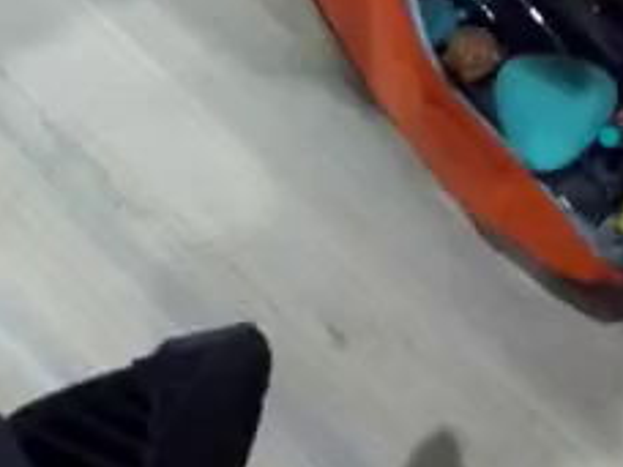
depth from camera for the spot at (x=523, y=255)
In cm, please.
The depth is 36.8 cm.
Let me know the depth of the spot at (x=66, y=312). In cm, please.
Looks like 41.0 cm.
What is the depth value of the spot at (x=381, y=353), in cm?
Close to 37.4 cm.
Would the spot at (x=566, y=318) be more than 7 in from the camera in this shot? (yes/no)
Yes
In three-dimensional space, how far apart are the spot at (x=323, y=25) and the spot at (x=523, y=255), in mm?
They're about 125 mm apart.
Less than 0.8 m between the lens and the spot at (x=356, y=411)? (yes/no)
Yes
